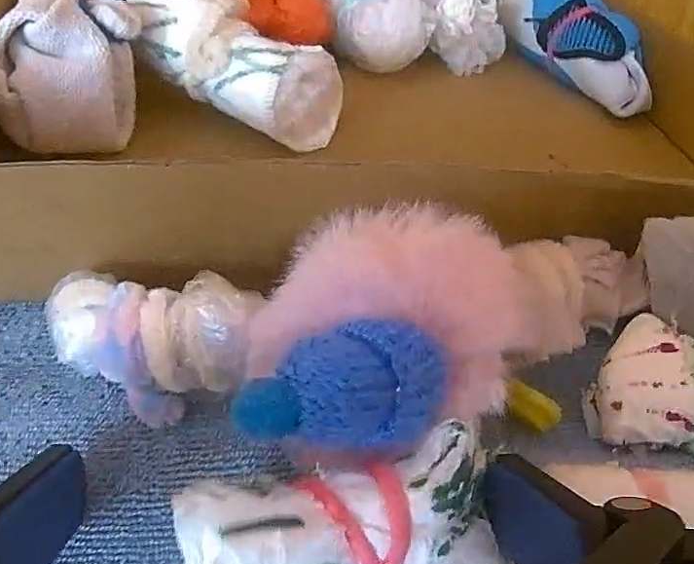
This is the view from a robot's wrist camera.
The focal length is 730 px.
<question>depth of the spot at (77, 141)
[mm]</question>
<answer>Approximately 225 mm.</answer>
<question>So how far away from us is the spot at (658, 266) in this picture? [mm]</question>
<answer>Approximately 184 mm.</answer>
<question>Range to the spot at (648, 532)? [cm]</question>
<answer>Approximately 8.6 cm.</answer>
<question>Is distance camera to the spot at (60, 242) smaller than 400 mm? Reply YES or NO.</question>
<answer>YES.</answer>
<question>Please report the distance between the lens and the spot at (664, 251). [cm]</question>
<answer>Approximately 18.3 cm.</answer>
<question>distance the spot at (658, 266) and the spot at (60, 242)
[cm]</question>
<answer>Approximately 15.5 cm.</answer>
